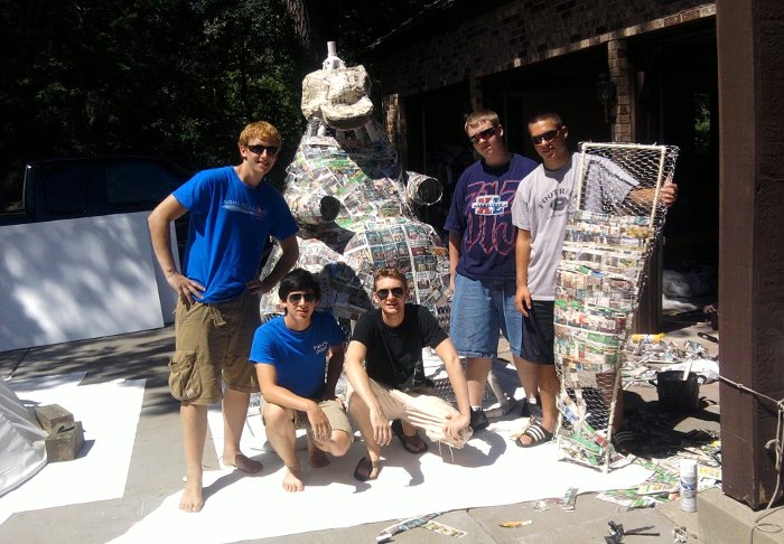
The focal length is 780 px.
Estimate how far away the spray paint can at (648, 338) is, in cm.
580.7
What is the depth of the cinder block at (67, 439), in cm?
412.1
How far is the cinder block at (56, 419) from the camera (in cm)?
431.6
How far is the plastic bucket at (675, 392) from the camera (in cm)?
434.0
